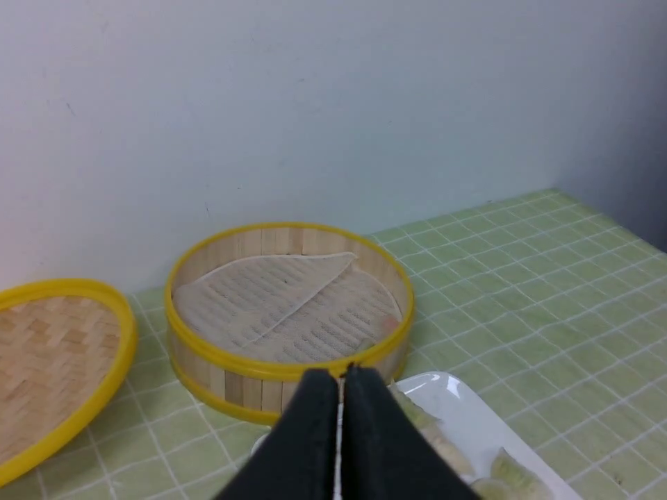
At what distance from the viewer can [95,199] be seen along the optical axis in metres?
0.66

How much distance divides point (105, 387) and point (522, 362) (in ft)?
1.40

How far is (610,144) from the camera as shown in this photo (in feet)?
3.58

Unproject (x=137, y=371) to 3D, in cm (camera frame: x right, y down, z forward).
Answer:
(-19.7, 12.2, 62.8)

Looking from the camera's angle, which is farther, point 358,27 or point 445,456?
point 358,27

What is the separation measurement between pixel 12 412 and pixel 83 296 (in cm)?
13.1

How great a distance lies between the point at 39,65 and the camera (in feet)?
1.83

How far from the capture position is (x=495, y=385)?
0.65 meters

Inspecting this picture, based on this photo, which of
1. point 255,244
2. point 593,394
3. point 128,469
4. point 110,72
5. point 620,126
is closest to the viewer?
point 128,469

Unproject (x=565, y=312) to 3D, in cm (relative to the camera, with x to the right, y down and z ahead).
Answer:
(28.1, 7.6, 76.3)

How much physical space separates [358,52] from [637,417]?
1.608 ft

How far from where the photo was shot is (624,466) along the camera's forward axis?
1.882ft

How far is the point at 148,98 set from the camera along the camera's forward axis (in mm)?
627

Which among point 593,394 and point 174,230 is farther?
point 174,230

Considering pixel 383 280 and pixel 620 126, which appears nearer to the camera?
pixel 383 280

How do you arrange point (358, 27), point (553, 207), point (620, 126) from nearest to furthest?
1. point (358, 27)
2. point (553, 207)
3. point (620, 126)

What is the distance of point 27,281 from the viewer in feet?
2.18

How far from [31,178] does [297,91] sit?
0.29 meters

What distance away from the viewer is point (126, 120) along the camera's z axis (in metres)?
0.63

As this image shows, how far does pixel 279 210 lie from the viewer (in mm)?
790

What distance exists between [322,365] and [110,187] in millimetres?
295

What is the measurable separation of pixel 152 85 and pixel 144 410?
0.32 metres

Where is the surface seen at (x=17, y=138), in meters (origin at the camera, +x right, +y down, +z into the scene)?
(-0.292, -0.103, 0.582)
